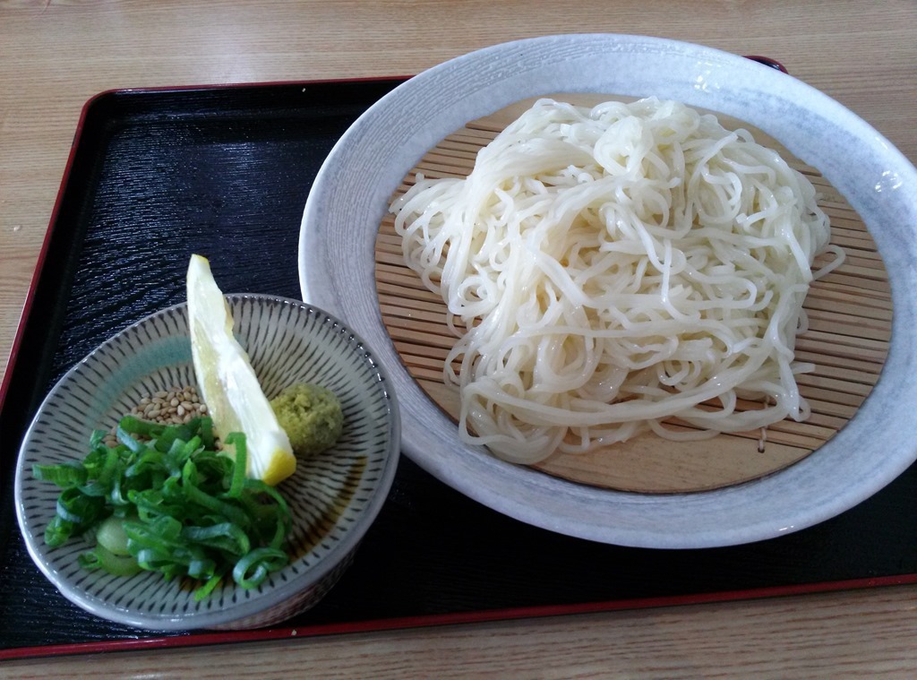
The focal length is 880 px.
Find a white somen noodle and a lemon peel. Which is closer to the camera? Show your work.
White somen noodle: pixel (619, 278), depth: about 35.1 cm
Lemon peel: pixel (233, 380), depth: about 25.9 cm
Comparison: 25.9 < 35.1
Answer: lemon peel
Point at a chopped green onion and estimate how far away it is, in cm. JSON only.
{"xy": [170, 505], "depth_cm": 23.8}
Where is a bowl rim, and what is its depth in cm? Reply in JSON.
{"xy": [278, 590], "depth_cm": 23.6}
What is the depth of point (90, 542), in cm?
24.5
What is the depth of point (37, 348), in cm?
37.0
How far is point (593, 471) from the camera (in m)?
0.322
